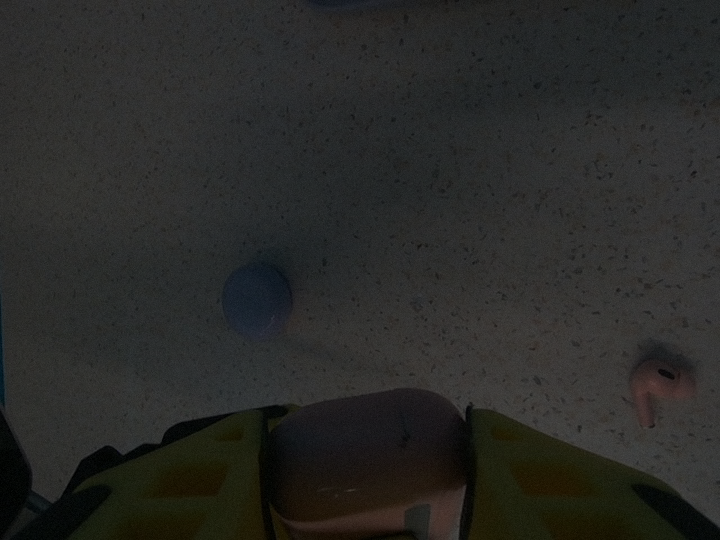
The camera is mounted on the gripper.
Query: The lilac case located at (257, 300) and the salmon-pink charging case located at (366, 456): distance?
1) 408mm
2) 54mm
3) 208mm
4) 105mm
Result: 3
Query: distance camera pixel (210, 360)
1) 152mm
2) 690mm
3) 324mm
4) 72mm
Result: 3
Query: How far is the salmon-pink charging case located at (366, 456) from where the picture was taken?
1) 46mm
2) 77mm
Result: 2
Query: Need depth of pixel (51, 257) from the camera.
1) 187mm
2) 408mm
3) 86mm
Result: 2
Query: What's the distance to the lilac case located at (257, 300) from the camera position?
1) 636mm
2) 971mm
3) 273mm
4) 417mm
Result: 3
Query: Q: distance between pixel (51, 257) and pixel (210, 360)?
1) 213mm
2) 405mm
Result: 1
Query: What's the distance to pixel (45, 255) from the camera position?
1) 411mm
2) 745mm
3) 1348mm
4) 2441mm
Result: 1
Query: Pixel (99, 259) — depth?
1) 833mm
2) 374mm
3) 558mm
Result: 2
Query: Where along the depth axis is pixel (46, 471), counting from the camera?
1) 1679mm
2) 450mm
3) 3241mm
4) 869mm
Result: 2
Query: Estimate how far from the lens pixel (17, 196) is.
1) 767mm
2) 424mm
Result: 2
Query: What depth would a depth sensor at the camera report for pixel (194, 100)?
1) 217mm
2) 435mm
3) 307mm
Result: 3
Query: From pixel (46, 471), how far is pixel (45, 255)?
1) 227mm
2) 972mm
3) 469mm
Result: 1
